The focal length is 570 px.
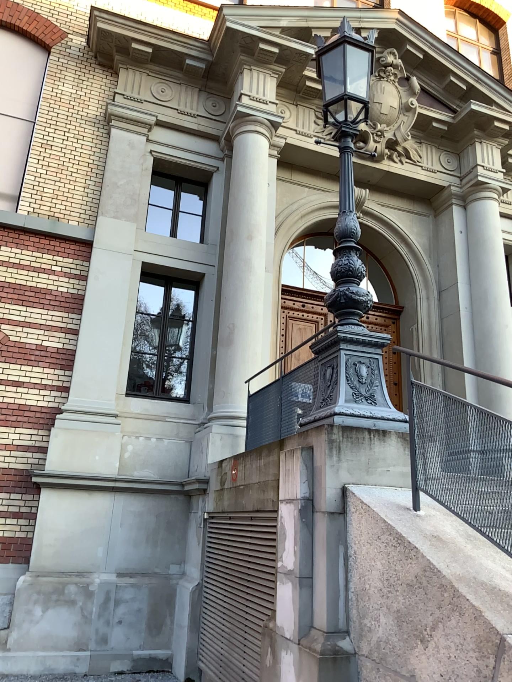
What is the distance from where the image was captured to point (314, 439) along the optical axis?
3846 mm

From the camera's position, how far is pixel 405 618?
9.32ft

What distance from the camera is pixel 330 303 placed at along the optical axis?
14.9 feet

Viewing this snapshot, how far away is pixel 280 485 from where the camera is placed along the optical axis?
391cm

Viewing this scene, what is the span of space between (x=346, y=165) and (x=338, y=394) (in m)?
2.00

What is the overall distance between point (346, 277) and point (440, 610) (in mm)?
2571

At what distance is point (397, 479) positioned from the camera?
3668mm

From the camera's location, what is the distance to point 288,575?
3529mm

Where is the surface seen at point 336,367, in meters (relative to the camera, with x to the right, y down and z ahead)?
(0.60, 0.25, 4.18)

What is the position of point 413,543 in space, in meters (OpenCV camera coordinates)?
(0.81, 1.07, 2.89)

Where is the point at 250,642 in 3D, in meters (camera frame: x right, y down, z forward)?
(-0.03, 2.46, 4.51)

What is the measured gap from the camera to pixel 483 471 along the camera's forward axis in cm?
292

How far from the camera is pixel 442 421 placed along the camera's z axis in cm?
328

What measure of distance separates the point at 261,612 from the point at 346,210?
10.9ft

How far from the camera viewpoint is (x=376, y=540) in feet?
10.5
